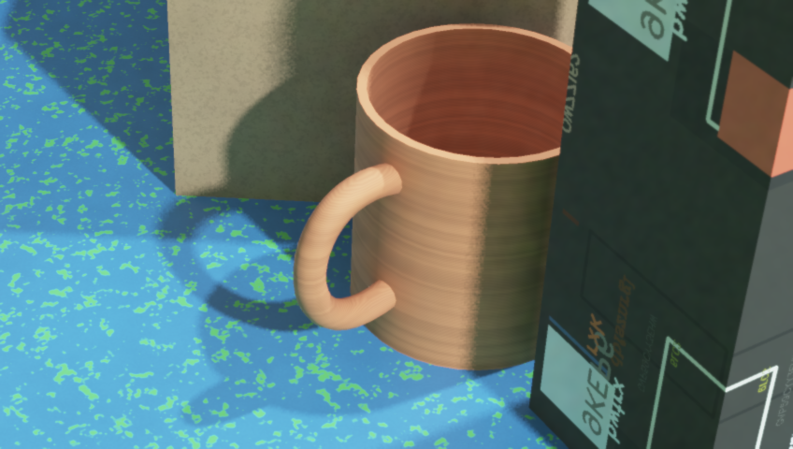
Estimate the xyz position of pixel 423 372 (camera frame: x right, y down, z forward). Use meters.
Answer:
(0.008, 0.047, 0.549)

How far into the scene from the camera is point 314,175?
2.007 feet

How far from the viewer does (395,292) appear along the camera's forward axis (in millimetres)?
544

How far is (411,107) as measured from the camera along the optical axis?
1.880 ft

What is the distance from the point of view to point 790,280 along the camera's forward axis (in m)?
0.43

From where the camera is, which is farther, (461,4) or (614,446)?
(461,4)

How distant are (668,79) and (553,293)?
98 mm

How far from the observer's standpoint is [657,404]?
1.557 feet

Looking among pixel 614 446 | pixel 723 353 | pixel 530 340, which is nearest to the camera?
pixel 723 353

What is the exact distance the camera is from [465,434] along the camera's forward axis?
528mm

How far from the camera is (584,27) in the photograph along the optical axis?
0.45 m

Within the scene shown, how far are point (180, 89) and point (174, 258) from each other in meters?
0.06

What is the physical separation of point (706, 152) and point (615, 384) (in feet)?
0.31

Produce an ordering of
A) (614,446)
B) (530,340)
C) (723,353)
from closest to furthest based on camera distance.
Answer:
1. (723,353)
2. (614,446)
3. (530,340)

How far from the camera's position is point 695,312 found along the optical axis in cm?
44.7

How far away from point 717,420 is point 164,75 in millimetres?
308

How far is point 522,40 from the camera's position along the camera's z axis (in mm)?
562

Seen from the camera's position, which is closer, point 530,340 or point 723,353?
point 723,353

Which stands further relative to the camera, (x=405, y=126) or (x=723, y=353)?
(x=405, y=126)

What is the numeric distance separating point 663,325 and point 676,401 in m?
0.02

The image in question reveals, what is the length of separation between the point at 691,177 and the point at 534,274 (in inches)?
4.32

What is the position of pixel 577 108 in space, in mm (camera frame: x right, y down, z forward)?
(49, -31, 464)

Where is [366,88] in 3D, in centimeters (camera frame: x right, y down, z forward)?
(-0.9, -4.2, 53.1)
